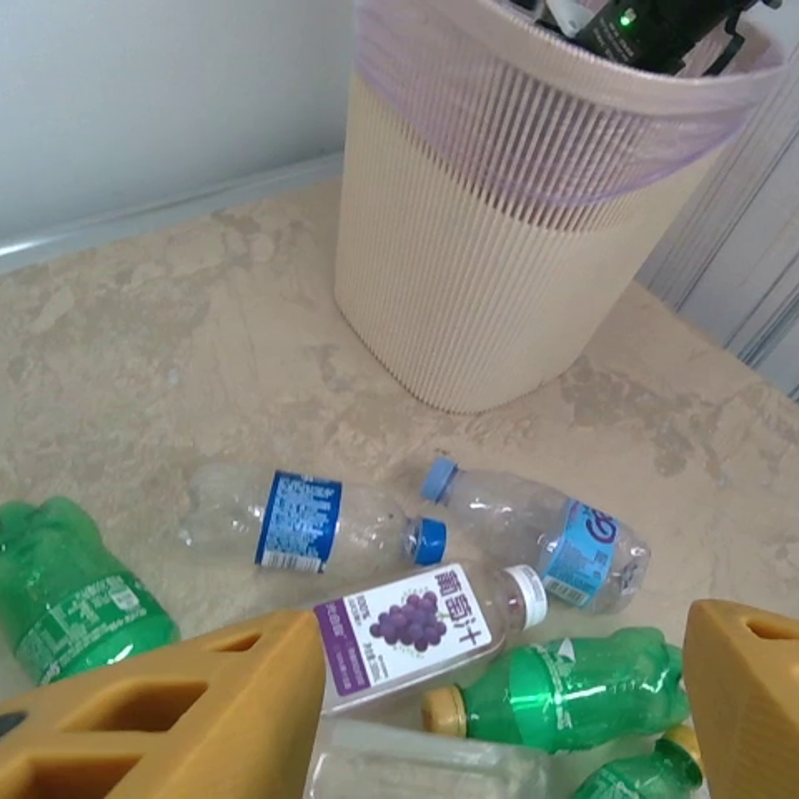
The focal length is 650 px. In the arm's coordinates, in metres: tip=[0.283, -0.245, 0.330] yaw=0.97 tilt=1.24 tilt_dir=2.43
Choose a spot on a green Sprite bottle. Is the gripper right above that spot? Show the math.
Green Sprite bottle: pixel (668, 773)
Spot straight below the gripper: below the picture
Error right in the picture ≈ 0.182 m
Error up in the picture ≈ 0.058 m
Picture right, in the arm's axes = (cos(yaw), sin(yaw)) = (cos(0.97), sin(0.97)) = (0.565, 0.825)
Picture up, in the arm's axes = (-sin(yaw), cos(yaw)) = (-0.825, 0.565)
Move = error right × picture right + error up × picture up = 0.182 × (0.565, 0.825) + 0.058 × (-0.825, 0.565) = (0.055, 0.183) m
Target = tip + move = (0.283, -0.245) + (0.055, 0.183) = (0.338, -0.062) m
Length of the move = √(0.055² + 0.183²) = 0.191 m
Lined up (within 0.02 m)? 0.191 ≥ 0.02, so no
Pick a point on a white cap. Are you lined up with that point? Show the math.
White cap: pixel (530, 586)
Spot straight below the gripper: below the picture
Error right in the picture ≈ 0.104 m
Error up in the picture ≈ 0.157 m
Picture right, in the arm's axes = (cos(yaw), sin(yaw)) = (cos(0.97), sin(0.97)) = (0.565, 0.825)
Picture up, in the arm's axes = (-sin(yaw), cos(yaw)) = (-0.825, 0.565)
Move = error right × picture right + error up × picture up = 0.104 × (0.565, 0.825) + 0.157 × (-0.825, 0.565) = (-0.071, 0.175) m
Target = tip + move = (0.283, -0.245) + (-0.071, 0.175) = (0.212, -0.070) m
Length of the move = √((-0.071)² + 0.175²) = 0.189 m
Lined up (within 0.02 m)? 0.189 ≥ 0.02, so no
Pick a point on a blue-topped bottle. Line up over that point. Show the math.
Blue-topped bottle: pixel (586, 556)
Spot straight below the gripper: below the picture
Error right in the picture ≈ 0.142 m
Error up in the picture ≈ 0.181 m
Picture right, in the arm's axes = (cos(yaw), sin(yaw)) = (cos(0.97), sin(0.97)) = (0.565, 0.825)
Picture up, in the arm's axes = (-sin(yaw), cos(yaw)) = (-0.825, 0.565)
Move = error right × picture right + error up × picture up = 0.142 × (0.565, 0.825) + 0.181 × (-0.825, 0.565) = (-0.069, 0.219) m
Target = tip + move = (0.283, -0.245) + (-0.069, 0.219) = (0.214, -0.026) m
Length of the move = √((-0.069)² + 0.219²) = 0.230 m
Lined up before moving (within 0.02 m)? 0.230 ≥ 0.02, so no
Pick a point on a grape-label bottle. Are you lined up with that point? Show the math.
Grape-label bottle: pixel (401, 633)
Spot straight below the gripper: below the picture
Error right in the picture ≈ 0.027 m
Error up in the picture ≈ 0.118 m
Picture right, in the arm's axes = (cos(yaw), sin(yaw)) = (cos(0.97), sin(0.97)) = (0.565, 0.825)
Picture up, in the arm's axes = (-sin(yaw), cos(yaw)) = (-0.825, 0.565)
Move = error right × picture right + error up × picture up = 0.027 × (0.565, 0.825) + 0.118 × (-0.825, 0.565) = (-0.082, 0.089) m
Target = tip + move = (0.283, -0.245) + (-0.082, 0.089) = (0.201, -0.156) m
Length of the move = √((-0.082)² + 0.089²) = 0.121 m
Lined up (within 0.02 m)? 0.121 ≥ 0.02, so no
